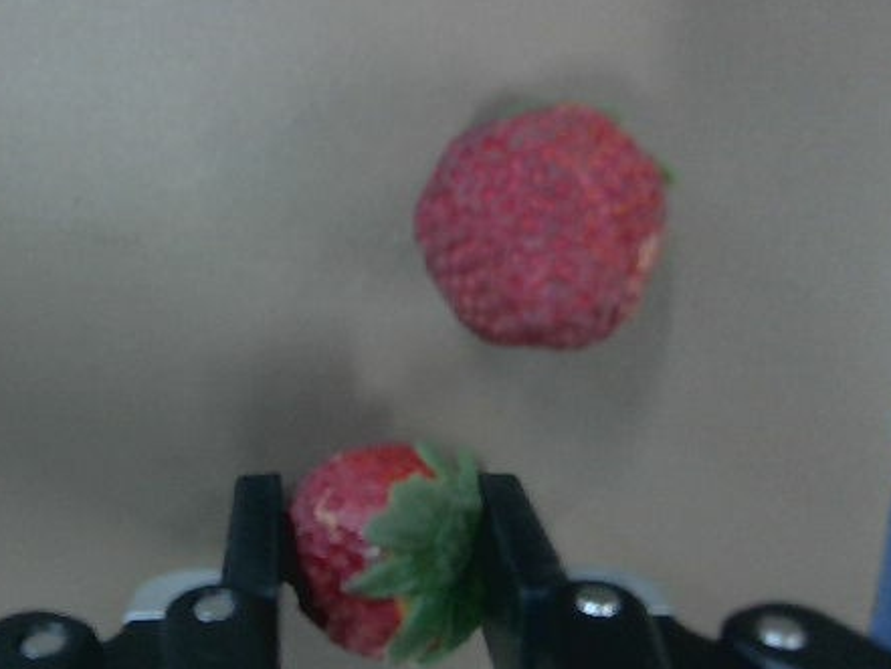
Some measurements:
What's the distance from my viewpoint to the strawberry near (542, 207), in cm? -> 11.0 centimetres.
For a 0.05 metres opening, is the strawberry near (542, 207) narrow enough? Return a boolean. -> True
